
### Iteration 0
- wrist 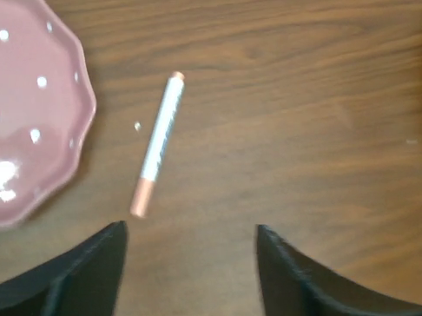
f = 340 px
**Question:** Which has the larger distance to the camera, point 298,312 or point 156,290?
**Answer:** Point 156,290

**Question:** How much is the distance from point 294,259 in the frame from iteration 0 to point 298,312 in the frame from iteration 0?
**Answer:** 2.2 centimetres


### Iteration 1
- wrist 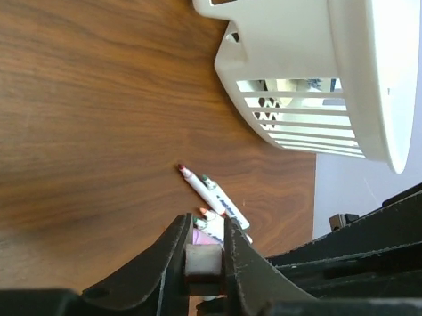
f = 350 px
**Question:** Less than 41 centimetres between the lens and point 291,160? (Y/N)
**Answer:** N

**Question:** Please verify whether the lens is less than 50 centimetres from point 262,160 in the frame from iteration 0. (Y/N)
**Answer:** Y

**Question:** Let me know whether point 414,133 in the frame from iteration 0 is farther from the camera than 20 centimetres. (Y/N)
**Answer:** Y

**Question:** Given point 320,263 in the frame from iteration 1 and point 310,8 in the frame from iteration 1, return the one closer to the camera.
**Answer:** Point 320,263 in the frame from iteration 1

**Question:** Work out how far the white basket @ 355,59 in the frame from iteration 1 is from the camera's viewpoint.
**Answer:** 24.2 centimetres

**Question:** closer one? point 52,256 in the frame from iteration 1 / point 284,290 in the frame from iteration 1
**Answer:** Point 284,290 in the frame from iteration 1

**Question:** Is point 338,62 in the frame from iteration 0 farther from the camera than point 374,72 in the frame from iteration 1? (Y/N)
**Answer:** Y

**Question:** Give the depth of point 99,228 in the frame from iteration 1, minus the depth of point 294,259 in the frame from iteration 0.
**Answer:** 14.3 centimetres

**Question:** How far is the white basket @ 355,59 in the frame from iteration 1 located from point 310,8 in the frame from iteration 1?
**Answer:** 4.8 centimetres

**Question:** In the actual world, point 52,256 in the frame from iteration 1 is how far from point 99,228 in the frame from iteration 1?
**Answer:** 3.7 centimetres

